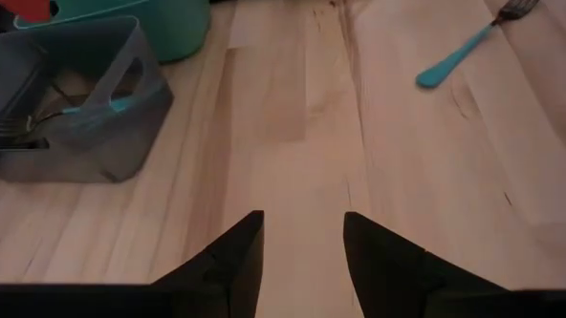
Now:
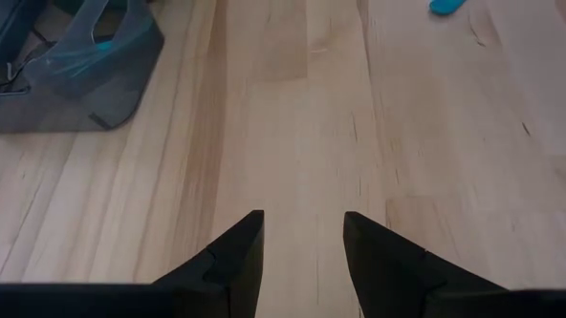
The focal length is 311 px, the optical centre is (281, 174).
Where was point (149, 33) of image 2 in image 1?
[160, 93]
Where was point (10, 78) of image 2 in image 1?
[28, 129]
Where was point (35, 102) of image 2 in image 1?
[51, 157]
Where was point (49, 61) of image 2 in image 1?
[69, 124]
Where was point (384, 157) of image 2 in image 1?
[376, 219]
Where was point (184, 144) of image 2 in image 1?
[187, 199]
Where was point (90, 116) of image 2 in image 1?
[100, 169]
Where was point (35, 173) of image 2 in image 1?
[42, 222]
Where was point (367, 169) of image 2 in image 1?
hidden
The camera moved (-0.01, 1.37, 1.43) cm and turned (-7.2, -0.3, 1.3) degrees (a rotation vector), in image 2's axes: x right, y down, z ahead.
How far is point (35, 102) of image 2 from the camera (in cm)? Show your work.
Same point in image 1: (51, 157)
Lens distortion: small
Corrected for the turn = (51, 157) rotated by (7.2, 0.3, -1.3) degrees = (50, 123)
Shift in y = 123 - 102 = 21 px
Pixels from centre = 123 - 174 = -51 px
Depth = (focal length * move down - pixels from centre * move ahead) / shift = (311 * 1.37 - (-51) * 1.43) / 21 = (426.07 - (-72.93)) / 21 = 499 / 21 = 23.8 cm
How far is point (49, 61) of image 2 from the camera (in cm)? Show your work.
Same point in image 1: (69, 124)
Lens distortion: small
Corrected for the turn = (69, 124) rotated by (7.2, 0.3, -1.3) degrees = (64, 88)
Shift in y = 88 - 61 = 27 px
Pixels from centre = 88 - 174 = -86 px
Depth = (focal length * move down - pixels from centre * move ahead) / shift = (311 * 1.37 - (-86) * 1.43) / 27 = (426.07 - (-122.98)) / 27 = 549.05 / 27 = 20.3 cm
